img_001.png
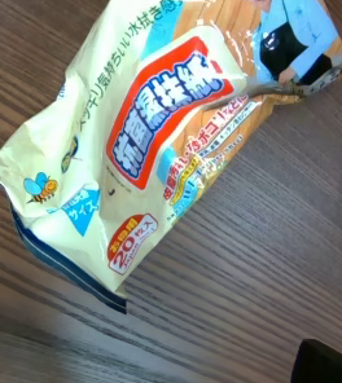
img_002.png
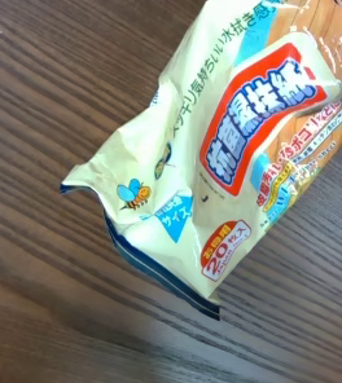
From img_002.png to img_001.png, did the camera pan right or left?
right
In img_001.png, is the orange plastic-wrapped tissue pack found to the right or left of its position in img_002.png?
left
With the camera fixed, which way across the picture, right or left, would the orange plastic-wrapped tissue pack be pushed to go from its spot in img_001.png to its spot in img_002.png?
right
